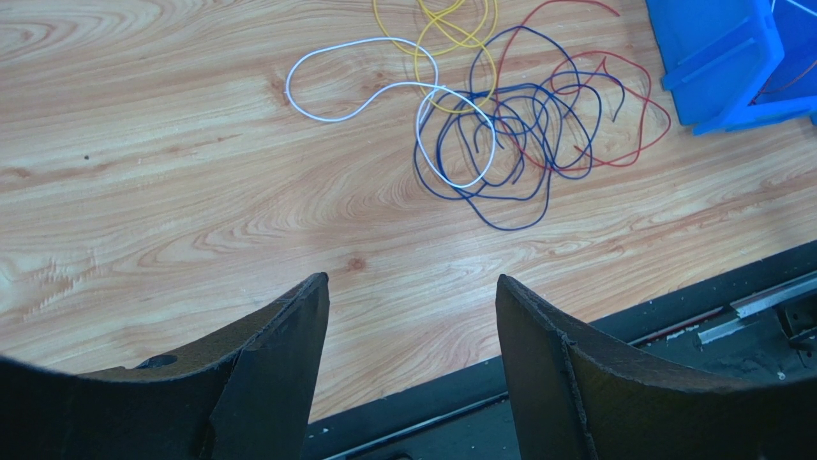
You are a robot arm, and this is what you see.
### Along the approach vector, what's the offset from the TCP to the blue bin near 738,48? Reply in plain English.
10.7 inches along the approach axis.

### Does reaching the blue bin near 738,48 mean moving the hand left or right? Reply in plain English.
right

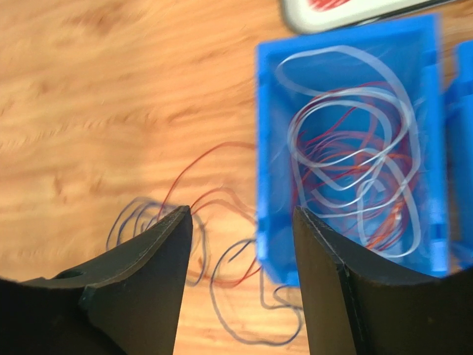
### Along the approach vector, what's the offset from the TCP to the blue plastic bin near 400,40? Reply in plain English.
6.8 inches along the approach axis.

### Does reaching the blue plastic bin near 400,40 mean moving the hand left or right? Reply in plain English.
right

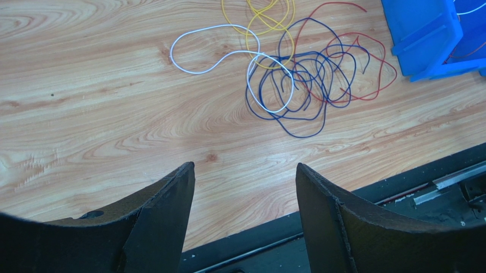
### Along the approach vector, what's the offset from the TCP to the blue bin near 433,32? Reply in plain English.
10.9 inches along the approach axis.

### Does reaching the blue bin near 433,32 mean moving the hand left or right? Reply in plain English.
right

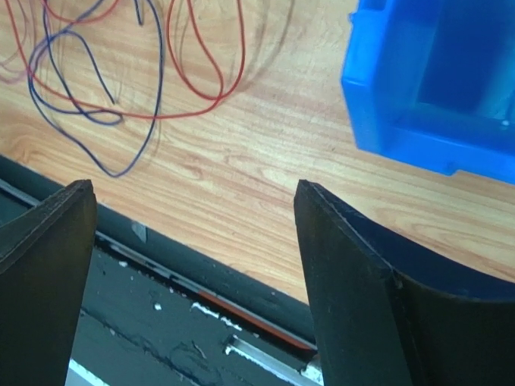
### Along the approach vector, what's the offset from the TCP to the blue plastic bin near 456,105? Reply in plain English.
3.4 inches along the approach axis.

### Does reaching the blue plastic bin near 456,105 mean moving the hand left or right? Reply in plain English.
right

